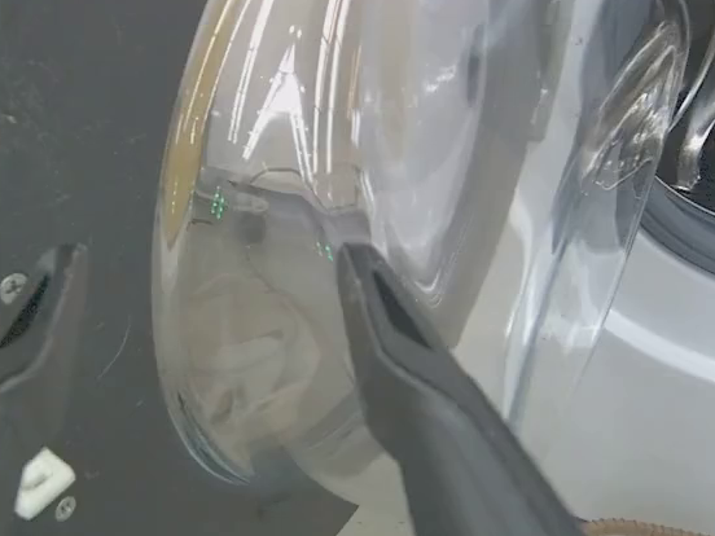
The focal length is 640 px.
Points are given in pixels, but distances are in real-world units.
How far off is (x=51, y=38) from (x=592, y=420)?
61.2cm

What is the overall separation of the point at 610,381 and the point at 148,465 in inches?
19.60

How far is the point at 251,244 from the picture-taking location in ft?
0.623

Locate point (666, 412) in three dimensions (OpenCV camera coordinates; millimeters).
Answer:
(259, 123, 610)

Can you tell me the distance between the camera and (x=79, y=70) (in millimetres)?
133

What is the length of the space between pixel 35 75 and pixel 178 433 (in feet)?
0.420

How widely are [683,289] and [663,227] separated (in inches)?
2.28

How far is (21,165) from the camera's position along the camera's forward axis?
0.127 meters

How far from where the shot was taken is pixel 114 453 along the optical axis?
185mm

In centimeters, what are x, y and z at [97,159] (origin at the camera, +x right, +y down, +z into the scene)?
(-6.4, -2.6, 14.6)

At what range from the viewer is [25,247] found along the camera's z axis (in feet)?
0.441

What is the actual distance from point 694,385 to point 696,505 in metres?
0.137

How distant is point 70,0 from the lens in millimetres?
125

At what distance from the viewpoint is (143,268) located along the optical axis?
173 millimetres

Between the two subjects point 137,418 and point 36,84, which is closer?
point 36,84

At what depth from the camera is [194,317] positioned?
0.192 meters

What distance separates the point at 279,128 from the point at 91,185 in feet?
0.196

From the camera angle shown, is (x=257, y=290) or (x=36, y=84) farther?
(x=257, y=290)

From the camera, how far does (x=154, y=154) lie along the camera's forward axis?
16.3cm

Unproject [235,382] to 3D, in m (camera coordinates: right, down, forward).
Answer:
(-0.041, 0.039, 0.211)
